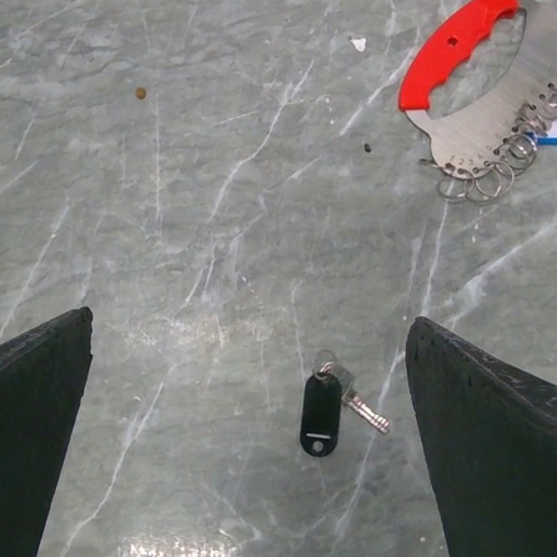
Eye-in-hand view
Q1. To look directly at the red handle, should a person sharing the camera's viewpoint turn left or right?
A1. right

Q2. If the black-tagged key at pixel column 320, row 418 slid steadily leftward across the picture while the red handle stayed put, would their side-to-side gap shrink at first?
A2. no

